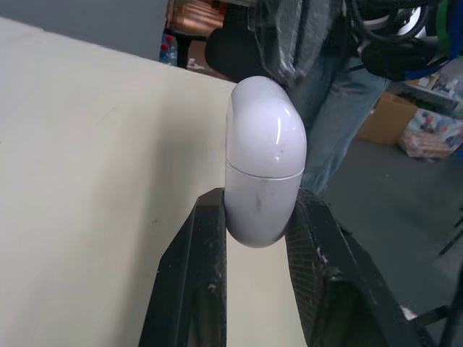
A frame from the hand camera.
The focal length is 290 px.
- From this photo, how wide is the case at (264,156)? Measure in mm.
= 20
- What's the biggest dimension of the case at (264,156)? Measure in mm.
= 47
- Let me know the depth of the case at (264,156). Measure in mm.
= 67
